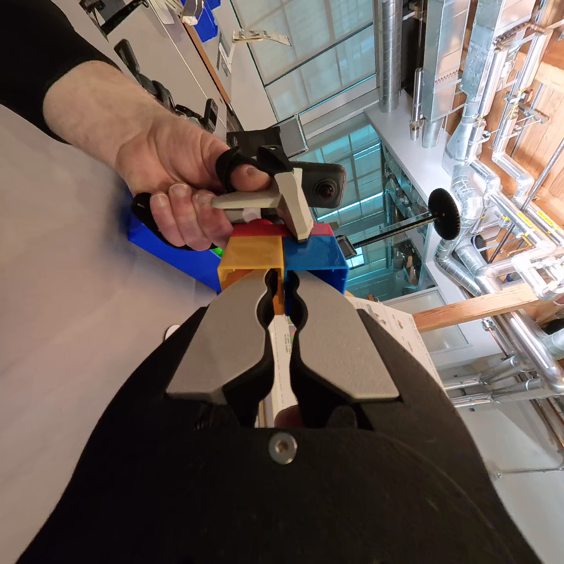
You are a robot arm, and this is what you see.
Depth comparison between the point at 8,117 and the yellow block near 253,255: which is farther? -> the point at 8,117
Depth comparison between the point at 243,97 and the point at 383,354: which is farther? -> the point at 243,97
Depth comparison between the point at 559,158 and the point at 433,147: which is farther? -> the point at 433,147
